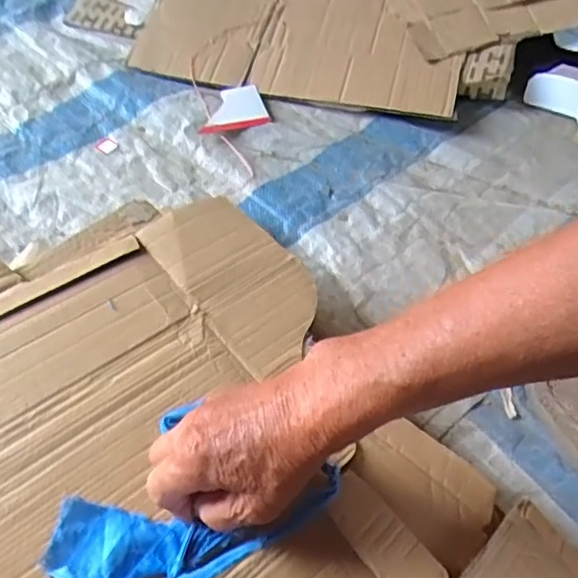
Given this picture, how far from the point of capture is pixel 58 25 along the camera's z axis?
3.263 ft

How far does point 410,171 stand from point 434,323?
52.3 cm

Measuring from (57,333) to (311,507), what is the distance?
0.25 metres

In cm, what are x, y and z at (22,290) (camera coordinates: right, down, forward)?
(-22.9, 0.1, 50.7)

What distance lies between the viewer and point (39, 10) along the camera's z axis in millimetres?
1022

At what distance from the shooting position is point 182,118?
83.4 cm

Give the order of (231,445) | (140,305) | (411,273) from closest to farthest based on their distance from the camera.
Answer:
1. (231,445)
2. (140,305)
3. (411,273)

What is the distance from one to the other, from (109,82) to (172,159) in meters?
0.19

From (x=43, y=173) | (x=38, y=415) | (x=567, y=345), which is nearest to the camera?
(x=567, y=345)

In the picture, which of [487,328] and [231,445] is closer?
[487,328]

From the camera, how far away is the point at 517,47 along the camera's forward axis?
2.858 feet

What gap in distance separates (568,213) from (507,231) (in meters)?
0.09

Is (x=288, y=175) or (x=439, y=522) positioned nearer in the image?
(x=439, y=522)

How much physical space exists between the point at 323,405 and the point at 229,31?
799 mm

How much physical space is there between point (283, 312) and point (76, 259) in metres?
0.20

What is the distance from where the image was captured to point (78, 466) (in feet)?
1.39

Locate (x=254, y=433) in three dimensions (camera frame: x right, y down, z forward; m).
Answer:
(-0.020, 0.085, 0.346)

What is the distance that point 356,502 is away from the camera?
41.3 centimetres

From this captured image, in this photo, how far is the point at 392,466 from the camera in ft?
1.52

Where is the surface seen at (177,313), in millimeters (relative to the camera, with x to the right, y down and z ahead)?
(-98, 21, 515)

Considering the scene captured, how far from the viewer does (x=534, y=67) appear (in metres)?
0.86

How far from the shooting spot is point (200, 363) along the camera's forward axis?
487 millimetres

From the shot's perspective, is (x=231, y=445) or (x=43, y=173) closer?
(x=231, y=445)
